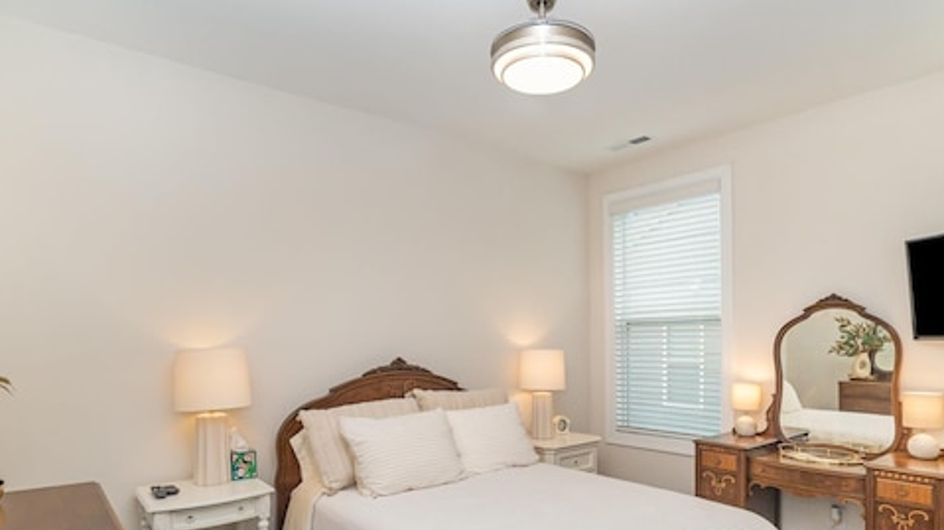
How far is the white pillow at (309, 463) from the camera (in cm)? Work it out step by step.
Opposite edges: (299, 432), (329, 494)
Actual size ≈ 35.6 cm
Apparent size = √((329 - 299)² + (494 - 432)²) = 69 px
Focal length ≈ 580 px
Distance = focal length · actual size / apparent size = 580 · 35.6 / 69 = 299.2 cm
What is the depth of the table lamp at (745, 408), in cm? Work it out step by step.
Opposite edges: (747, 380), (747, 437)
Actual size ≈ 35.2 cm
Apparent size = 437 - 380 = 57 px
Distance = focal length · actual size / apparent size = 580 · 35.2 / 57 = 358.2 cm
